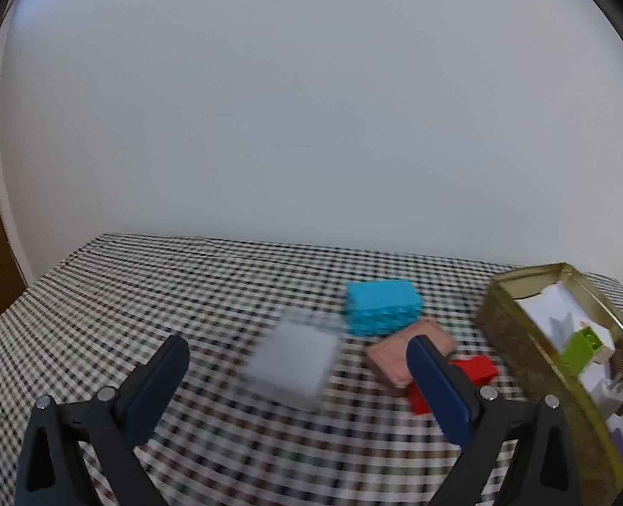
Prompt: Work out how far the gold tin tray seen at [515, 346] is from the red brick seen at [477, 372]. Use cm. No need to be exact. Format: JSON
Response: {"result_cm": 6}

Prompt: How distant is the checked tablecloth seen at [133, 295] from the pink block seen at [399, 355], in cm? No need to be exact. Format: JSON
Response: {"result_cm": 28}

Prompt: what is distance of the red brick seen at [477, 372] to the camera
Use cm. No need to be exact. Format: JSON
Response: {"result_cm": 14}

